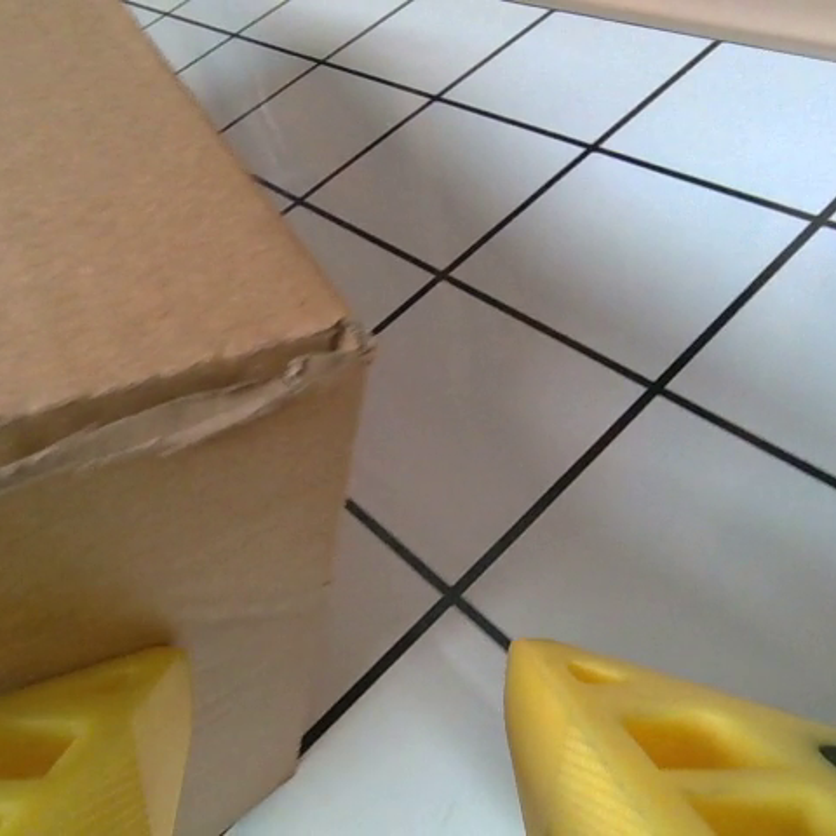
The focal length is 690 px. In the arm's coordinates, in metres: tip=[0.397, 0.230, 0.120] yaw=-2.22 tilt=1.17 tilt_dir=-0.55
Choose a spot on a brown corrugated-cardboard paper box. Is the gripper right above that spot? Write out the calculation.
Brown corrugated-cardboard paper box: pixel (70, 453)
Where the gripper would land: (438, 825)
Error right in the image: about -0.016 m
Error up in the image: about 0.006 m
Image right, in the arm's axes = (cos(yaw), sin(yaw)) = (cos(-2.22), sin(-2.22)) = (-0.605, -0.797)
Image up, in the arm's axes = (-sin(yaw), cos(yaw)) = (0.797, -0.605)
Move = error right * image right + error up * image up = -0.016 * (-0.605, -0.797) + 0.006 * (0.797, -0.605) = (0.014, 0.009) m
Target = tip + move = (0.397, 0.230) + (0.014, 0.009) = (0.411, 0.239) m
Length of the move = sqrt(0.014^2 + 0.009^2) = 0.017 m
Lined up (within 0.02 m)? 0.017 < 0.02, so yes
